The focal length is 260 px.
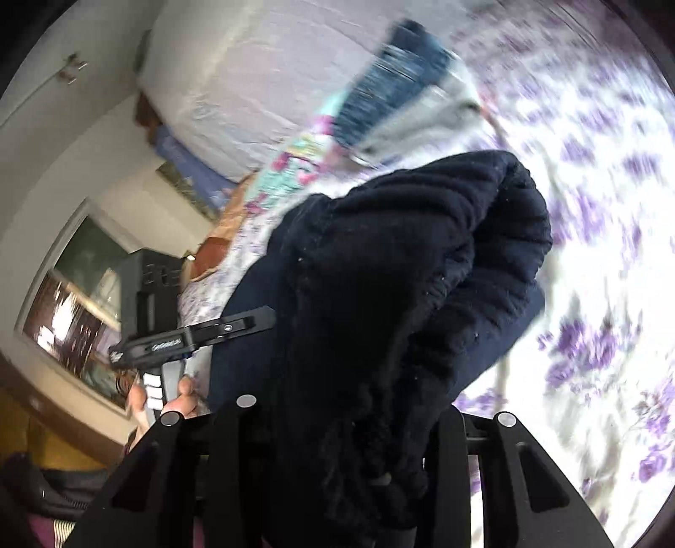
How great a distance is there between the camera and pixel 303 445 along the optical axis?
0.065 meters

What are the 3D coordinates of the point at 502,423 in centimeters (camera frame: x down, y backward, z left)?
(4.4, -6.3, -5.3)

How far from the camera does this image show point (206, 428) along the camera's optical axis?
0.236 ft

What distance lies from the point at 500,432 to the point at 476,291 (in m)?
0.065

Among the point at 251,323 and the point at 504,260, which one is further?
the point at 251,323

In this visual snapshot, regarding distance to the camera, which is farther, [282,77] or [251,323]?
[282,77]

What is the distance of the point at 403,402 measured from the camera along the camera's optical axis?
0.239 ft

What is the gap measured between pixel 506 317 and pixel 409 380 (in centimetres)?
6.4

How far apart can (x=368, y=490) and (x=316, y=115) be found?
0.881m

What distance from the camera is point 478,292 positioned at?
0.107 m

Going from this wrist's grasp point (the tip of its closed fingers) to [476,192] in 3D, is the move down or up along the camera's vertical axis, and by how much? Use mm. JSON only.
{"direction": "up", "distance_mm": 78}

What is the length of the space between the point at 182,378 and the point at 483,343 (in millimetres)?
213

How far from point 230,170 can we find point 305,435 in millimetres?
1442

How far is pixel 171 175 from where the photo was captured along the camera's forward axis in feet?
5.348

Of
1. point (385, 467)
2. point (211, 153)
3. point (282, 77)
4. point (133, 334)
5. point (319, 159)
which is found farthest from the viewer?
point (211, 153)

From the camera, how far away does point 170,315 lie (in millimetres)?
182

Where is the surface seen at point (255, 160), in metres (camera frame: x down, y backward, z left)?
(-0.632, -1.137, 0.414)

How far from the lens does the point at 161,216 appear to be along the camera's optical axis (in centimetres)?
163.8

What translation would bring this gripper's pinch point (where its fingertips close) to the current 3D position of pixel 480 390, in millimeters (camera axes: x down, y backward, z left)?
(26, -3, -85)

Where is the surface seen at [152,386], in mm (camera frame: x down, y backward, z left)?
(82, -163, 155)

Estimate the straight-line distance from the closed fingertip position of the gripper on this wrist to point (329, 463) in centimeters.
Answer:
6.9

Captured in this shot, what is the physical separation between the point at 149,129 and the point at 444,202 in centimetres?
225.0

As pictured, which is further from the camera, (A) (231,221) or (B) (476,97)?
(A) (231,221)

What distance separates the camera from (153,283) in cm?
17.3

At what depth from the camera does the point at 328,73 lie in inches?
27.35

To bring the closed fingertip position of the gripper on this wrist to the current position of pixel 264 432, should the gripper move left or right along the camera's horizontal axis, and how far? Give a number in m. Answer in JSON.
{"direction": "left", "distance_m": 0.025}

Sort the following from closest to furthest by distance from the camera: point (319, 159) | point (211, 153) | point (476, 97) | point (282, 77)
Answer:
point (476, 97), point (319, 159), point (282, 77), point (211, 153)
